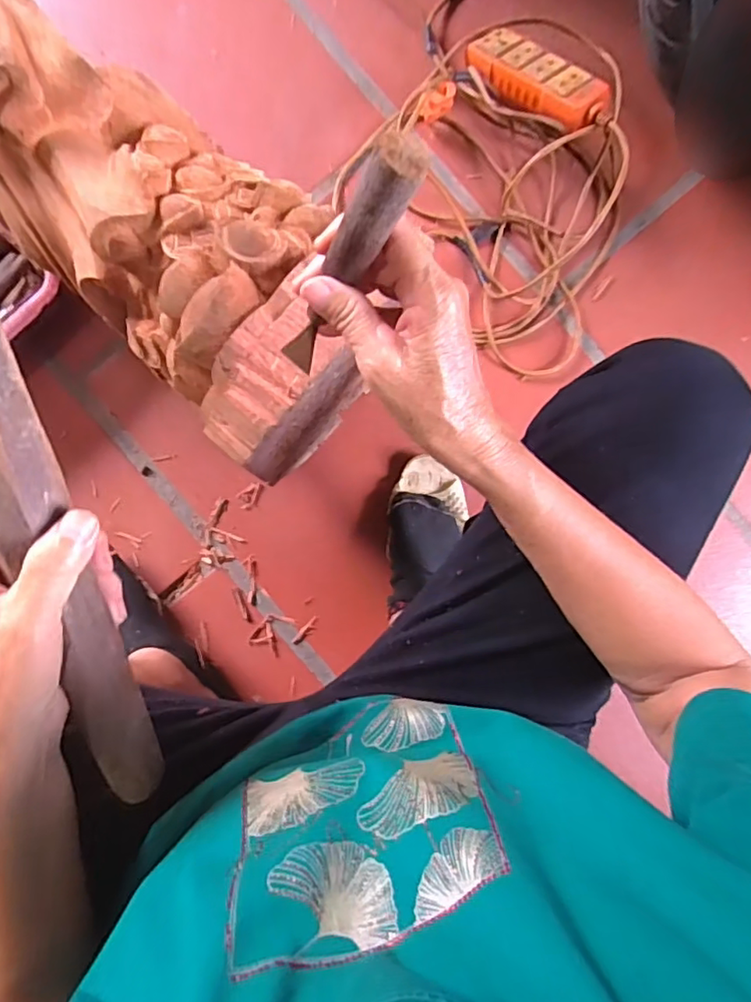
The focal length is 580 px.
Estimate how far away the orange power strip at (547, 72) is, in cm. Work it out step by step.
Endpoints: (468, 44), (596, 115)
True size ≈ 17.3 cm
Apparent size = √((596 − 468)² + (115 − 44)²) = 146 px
Distance = focal length × true size / apparent size = 580 × 17.3 / 146 = 68.7 cm
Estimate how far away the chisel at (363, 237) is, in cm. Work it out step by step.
Endpoints: (412, 133), (295, 366)
True size ≈ 13.5 cm
Apparent size = √((412 − 295)² + (366 − 133)²) = 261 px
Distance = focal length × true size / apparent size = 580 × 13.5 / 261 = 30.0 cm
